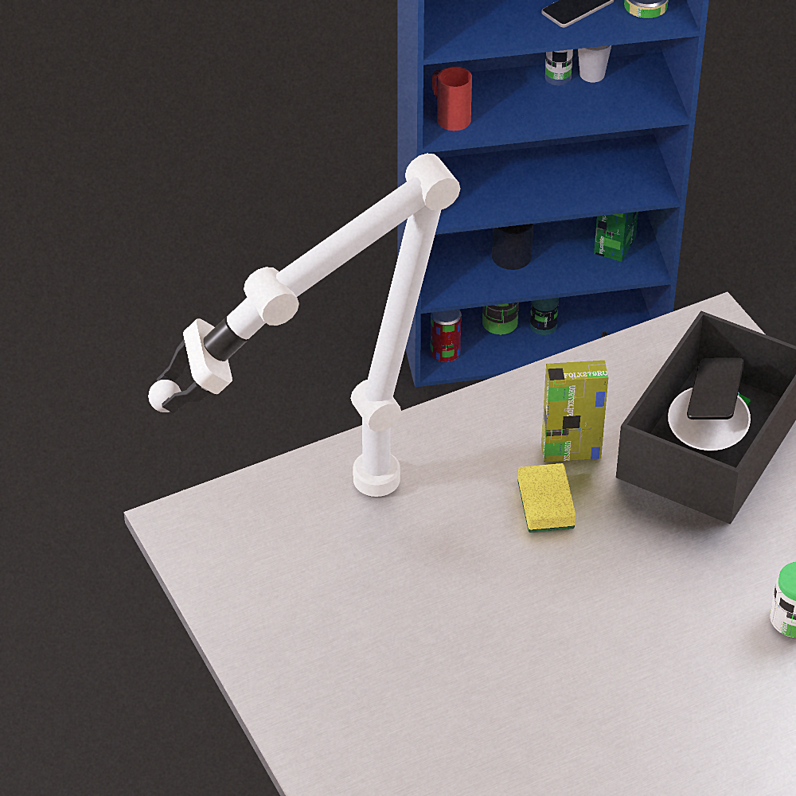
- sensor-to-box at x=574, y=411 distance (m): 3.77
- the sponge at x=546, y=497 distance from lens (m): 3.75
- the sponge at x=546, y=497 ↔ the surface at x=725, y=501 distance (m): 0.28
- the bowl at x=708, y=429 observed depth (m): 3.84
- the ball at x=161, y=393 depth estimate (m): 3.43
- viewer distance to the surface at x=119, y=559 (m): 4.88
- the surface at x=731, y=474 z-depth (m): 3.68
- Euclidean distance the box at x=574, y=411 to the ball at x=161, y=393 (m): 0.70
